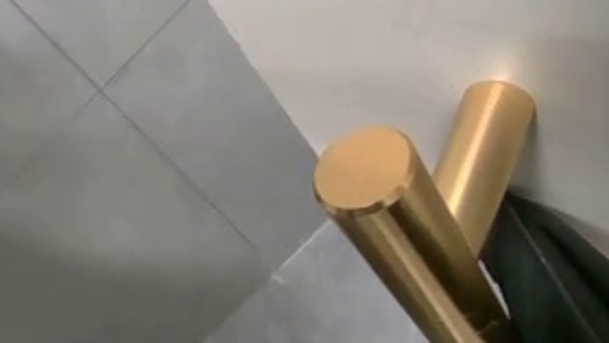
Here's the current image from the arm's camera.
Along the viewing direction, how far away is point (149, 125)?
68.5 centimeters.
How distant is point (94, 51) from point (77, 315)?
33.7 centimeters.
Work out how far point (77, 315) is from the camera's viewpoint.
79.4 centimeters.
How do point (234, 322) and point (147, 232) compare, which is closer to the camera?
Point (147, 232).
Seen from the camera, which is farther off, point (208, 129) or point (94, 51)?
Point (208, 129).
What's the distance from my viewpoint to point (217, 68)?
69.2 centimeters.
